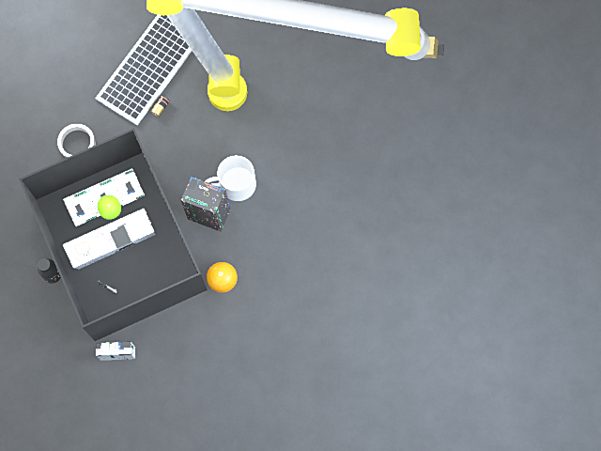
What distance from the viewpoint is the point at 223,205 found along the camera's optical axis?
319.5 centimetres

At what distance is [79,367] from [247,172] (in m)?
0.64

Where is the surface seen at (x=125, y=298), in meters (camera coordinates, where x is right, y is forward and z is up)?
(-0.430, 3.245, -0.179)

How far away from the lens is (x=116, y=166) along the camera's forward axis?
3.34 metres

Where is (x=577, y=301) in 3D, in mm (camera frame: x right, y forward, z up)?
(675, 3224, -184)

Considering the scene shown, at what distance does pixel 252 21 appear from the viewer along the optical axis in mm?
3441

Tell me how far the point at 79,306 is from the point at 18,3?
86.1cm

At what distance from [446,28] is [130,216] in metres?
0.97

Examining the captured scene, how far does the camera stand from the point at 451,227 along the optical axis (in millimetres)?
3280

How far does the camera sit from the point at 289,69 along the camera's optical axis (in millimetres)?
3403

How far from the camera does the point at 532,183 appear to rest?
330.6 centimetres

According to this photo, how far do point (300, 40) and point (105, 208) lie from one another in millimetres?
684

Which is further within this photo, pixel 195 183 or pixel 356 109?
pixel 356 109

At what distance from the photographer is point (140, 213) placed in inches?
123.39

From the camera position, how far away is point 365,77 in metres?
3.39

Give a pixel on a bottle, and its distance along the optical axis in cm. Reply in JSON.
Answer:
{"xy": [48, 271], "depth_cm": 318.3}
